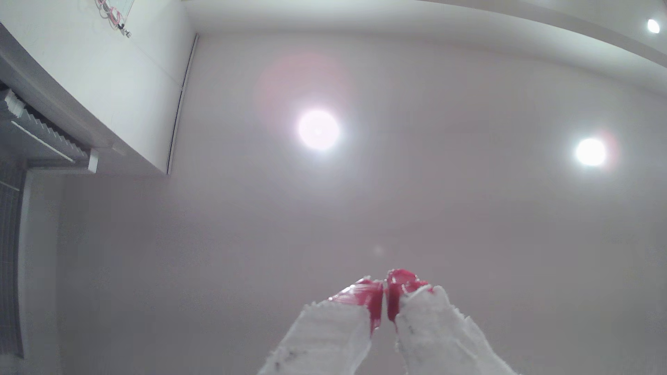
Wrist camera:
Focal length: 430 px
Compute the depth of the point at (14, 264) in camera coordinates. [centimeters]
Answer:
Roughly 142.5 cm
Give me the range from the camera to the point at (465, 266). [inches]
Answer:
Roughly 71.6 in
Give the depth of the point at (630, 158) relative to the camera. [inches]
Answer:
Roughly 77.4 in
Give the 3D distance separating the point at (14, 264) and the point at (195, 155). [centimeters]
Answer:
Roughly 119.2 cm
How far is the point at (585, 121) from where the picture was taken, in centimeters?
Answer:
Roughly 199.5 cm
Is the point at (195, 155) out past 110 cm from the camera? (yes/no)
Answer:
Yes
